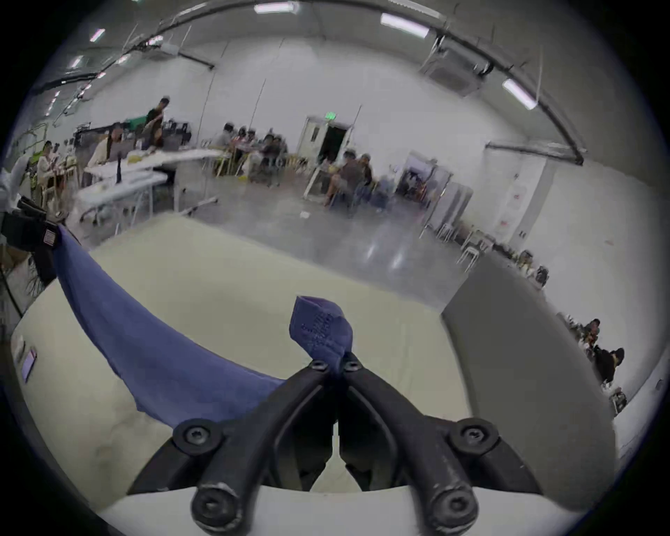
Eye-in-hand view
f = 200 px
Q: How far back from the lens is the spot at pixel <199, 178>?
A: approx. 311.9cm
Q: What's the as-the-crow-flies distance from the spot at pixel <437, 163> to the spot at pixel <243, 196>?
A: approx. 575.8cm
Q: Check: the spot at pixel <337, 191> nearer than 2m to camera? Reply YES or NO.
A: NO
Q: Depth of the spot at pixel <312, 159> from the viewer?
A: approx. 585.7cm
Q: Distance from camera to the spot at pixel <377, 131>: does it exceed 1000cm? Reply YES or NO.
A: NO
